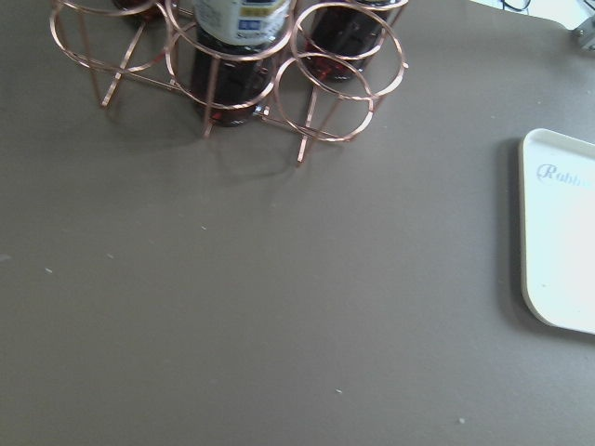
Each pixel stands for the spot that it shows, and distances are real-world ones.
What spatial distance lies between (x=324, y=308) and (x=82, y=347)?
0.612 feet

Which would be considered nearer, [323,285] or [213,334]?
[213,334]

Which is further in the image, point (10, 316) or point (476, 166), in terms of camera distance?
point (476, 166)

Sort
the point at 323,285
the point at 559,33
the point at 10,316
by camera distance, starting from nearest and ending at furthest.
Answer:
the point at 10,316
the point at 323,285
the point at 559,33

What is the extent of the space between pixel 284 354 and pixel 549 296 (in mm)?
273

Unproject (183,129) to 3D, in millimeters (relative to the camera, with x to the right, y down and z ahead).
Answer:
(-101, -85, 383)

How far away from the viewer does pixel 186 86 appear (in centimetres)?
39.6

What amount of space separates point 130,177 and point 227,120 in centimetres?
9.6

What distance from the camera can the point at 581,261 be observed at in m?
0.450

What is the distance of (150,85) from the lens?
38.8 centimetres

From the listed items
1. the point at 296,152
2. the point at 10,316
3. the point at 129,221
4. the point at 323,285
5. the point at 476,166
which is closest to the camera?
the point at 10,316

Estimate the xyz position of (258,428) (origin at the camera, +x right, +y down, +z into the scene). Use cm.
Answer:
(-2.9, 15.2, 32.2)

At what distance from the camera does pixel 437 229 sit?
41.9 centimetres

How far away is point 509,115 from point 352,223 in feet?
0.808

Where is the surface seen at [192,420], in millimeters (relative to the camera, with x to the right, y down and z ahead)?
(-76, 141, 313)

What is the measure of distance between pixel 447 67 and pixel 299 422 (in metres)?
0.404

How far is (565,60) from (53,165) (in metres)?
0.598

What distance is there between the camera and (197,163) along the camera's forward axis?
37.6cm

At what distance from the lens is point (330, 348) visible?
0.355 meters

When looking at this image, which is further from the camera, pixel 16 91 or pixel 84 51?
pixel 84 51

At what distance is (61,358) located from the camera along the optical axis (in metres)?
0.304

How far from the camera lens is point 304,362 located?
0.346m

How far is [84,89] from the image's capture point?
0.371 meters
